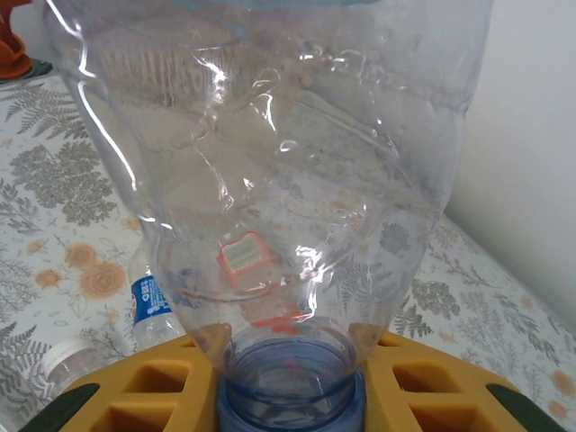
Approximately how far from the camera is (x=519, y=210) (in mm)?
515

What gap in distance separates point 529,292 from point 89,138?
0.672m

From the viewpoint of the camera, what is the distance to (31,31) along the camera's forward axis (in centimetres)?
56.8

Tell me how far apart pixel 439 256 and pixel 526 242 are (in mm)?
141

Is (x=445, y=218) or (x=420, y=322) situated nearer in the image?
(x=420, y=322)

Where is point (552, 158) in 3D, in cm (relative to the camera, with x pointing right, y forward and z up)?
(34.1, 45.5, 7.3)

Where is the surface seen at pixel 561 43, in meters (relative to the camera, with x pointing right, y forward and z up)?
(0.309, 0.399, 0.195)

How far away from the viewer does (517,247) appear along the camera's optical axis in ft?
1.783

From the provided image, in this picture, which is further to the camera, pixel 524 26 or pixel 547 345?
pixel 547 345

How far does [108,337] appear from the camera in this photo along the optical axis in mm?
361

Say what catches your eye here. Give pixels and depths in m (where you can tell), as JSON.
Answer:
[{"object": "clear bottle", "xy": [270, 162]}, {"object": "blue label", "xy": [148, 301], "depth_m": 0.336}]

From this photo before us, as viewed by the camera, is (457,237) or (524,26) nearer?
(524,26)

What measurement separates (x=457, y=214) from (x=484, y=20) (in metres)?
0.290

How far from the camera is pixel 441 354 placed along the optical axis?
74 millimetres

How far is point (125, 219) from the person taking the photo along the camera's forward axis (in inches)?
17.40

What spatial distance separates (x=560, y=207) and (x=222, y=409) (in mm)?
557

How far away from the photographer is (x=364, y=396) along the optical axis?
6.9cm

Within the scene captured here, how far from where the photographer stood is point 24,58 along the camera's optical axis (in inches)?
23.09
